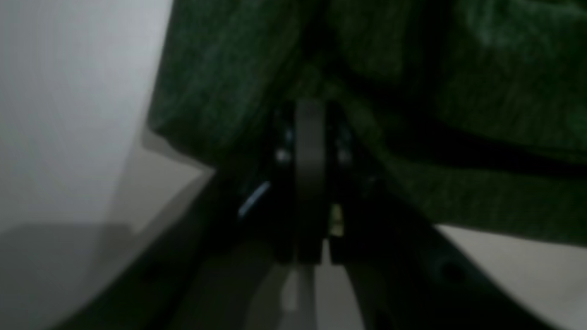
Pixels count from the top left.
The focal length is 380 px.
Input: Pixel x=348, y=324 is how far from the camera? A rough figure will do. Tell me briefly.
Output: Around 0.12m.
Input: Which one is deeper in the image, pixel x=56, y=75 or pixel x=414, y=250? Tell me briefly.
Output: pixel x=56, y=75
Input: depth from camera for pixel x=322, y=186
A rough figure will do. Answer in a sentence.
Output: It's about 0.10m away.
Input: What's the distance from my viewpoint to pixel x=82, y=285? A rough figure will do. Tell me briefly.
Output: Roughly 0.11m.
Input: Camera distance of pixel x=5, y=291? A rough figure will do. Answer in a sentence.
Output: It's roughly 0.11m from the lens.
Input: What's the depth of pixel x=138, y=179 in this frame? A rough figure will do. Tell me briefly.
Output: Close to 0.11m.
